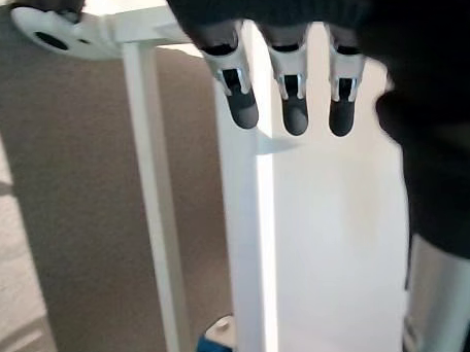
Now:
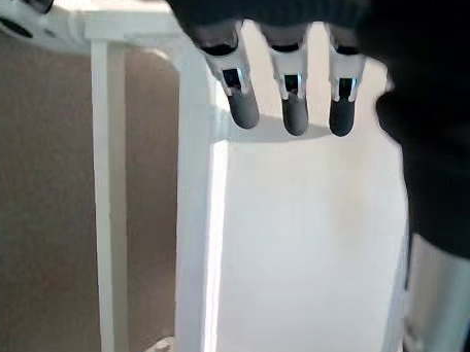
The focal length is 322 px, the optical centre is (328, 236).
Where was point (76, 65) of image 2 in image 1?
[111, 70]
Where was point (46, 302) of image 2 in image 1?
[112, 296]
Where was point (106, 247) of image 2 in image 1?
[159, 240]
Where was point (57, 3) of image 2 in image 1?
[86, 10]
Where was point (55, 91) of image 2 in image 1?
[94, 98]
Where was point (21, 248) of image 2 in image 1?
[84, 249]
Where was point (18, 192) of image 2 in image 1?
[75, 198]
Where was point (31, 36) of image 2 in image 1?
[67, 48]
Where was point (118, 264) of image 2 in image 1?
[171, 255]
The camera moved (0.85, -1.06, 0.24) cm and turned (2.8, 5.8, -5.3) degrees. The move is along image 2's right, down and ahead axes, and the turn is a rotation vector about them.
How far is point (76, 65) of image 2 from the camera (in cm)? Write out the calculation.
Match in image 1: (111, 70)
Lens distortion: small
With the camera's turn undone = (111, 70) rotated by (-2.8, -5.8, 5.3) degrees = (84, 56)
Shift in y = 56 - 65 = -9 px, too small to triangulate
Depth ≈ 44.9 cm
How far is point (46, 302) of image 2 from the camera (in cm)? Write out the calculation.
Match in image 1: (112, 296)
Lens distortion: small
With the camera's turn undone = (112, 296) rotated by (-2.8, -5.8, 5.3) degrees = (53, 294)
Shift in y = 294 - 302 = -8 px, too small to triangulate
Depth ≈ 49.1 cm
